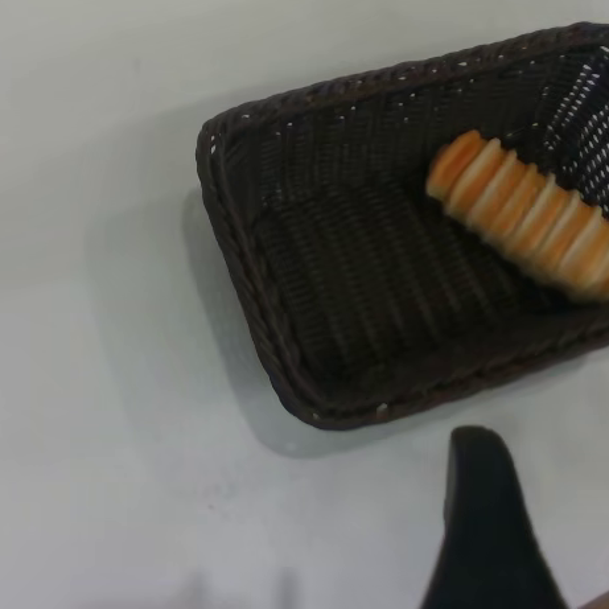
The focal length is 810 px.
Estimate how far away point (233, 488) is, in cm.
49.3
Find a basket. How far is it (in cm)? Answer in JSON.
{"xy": [383, 315], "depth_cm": 53.2}
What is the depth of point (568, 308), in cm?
54.3
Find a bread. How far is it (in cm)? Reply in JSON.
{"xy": [542, 226], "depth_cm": 52.0}
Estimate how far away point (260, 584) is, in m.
0.477
